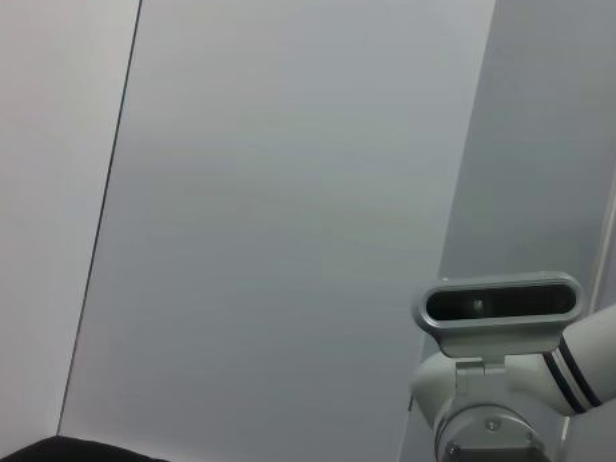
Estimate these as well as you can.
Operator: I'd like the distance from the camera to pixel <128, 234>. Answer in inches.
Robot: ~35.5 in.
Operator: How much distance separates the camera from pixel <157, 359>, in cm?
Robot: ~90.1 cm.
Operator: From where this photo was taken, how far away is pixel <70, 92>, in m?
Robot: ~0.826 m.
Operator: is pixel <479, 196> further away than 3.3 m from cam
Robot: No.
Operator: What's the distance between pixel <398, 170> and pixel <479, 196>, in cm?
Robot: ~50.0 cm.
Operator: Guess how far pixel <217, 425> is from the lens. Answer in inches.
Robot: ~35.2 in.
